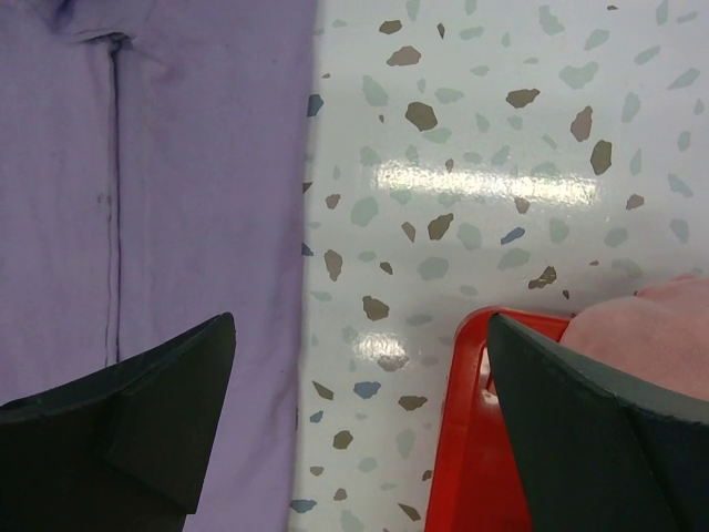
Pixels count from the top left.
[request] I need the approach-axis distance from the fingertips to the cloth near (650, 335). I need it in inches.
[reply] 0.4 in.
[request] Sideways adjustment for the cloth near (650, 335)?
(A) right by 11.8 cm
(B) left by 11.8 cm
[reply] A
